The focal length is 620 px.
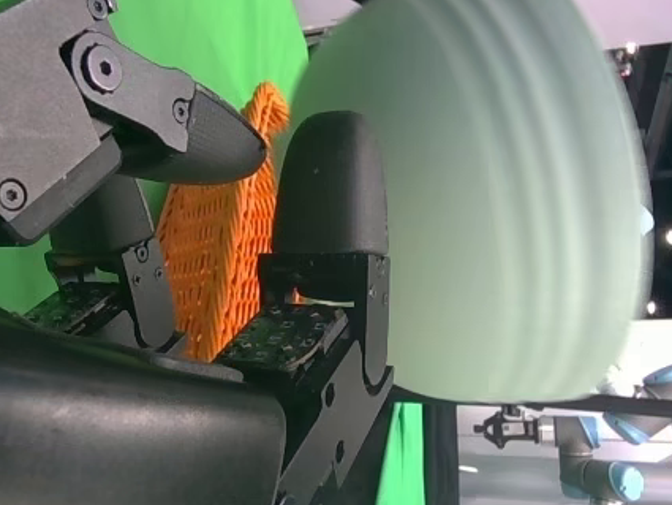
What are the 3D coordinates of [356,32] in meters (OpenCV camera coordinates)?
(0.009, -0.095, 0.268)

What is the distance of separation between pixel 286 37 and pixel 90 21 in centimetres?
73.1

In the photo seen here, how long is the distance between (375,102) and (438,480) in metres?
1.09

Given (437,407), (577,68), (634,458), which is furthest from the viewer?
(634,458)

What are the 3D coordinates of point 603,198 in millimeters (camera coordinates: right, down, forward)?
(90, -18, 215)

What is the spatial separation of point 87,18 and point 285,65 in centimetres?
70.6

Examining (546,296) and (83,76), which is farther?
(546,296)

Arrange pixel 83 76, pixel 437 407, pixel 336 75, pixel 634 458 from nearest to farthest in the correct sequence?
pixel 83 76 → pixel 336 75 → pixel 437 407 → pixel 634 458

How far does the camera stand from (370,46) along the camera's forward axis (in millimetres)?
258

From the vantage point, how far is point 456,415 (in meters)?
1.40

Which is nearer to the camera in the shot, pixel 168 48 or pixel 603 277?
pixel 603 277

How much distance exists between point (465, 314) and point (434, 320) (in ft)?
0.04

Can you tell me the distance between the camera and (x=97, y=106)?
0.272ft

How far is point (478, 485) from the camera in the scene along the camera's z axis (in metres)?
1.62

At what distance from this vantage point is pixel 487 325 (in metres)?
0.24

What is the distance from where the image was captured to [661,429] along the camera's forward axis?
62.62 inches

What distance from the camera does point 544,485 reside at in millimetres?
1583

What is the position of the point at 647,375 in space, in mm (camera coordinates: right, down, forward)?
(815, 325, 1655)

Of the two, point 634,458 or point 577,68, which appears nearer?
point 577,68

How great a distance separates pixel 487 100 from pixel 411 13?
0.172ft

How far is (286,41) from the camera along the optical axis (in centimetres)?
77.1

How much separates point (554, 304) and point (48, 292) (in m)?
0.26

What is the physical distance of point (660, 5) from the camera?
8.486 ft
